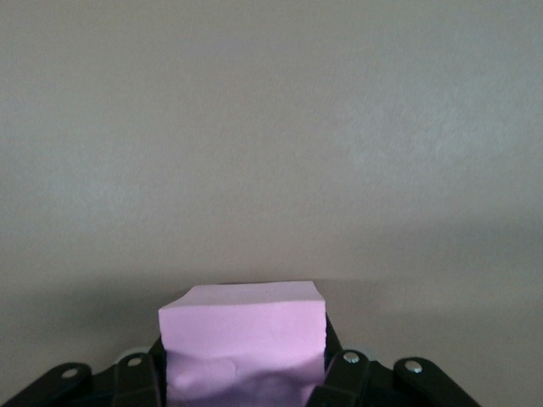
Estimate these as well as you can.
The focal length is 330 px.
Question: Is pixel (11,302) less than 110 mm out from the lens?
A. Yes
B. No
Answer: B.

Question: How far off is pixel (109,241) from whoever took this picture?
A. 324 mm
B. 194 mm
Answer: B.

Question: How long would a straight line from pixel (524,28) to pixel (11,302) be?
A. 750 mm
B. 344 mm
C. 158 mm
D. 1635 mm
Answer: B.

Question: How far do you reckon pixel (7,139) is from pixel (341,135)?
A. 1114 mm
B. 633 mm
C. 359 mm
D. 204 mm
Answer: D.

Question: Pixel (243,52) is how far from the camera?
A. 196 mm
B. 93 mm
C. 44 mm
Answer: A.

